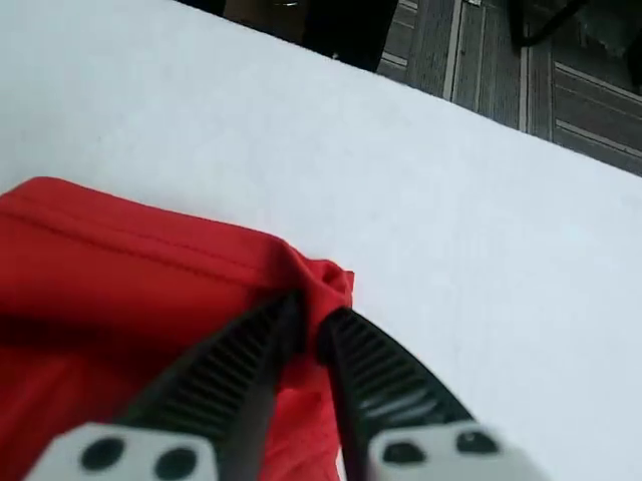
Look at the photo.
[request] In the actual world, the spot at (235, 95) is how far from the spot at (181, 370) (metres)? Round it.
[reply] 0.14 metres
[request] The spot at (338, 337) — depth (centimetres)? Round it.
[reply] 11 centimetres
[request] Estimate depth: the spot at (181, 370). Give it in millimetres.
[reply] 97 millimetres
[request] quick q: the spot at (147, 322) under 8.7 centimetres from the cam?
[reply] No
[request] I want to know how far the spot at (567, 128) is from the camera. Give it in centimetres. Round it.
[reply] 124 centimetres
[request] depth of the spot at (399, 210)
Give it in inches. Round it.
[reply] 8 inches
